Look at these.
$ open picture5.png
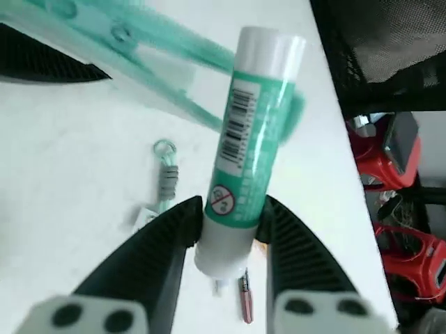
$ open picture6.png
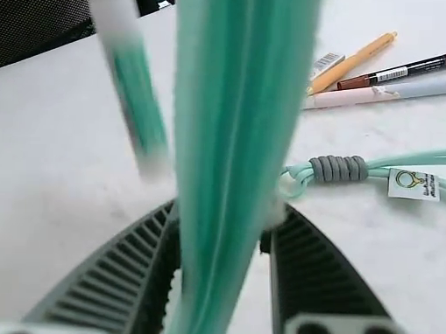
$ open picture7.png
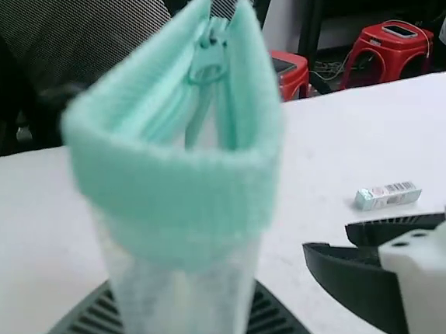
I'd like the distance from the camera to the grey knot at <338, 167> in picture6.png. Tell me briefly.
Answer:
Around 27.4 centimeters.
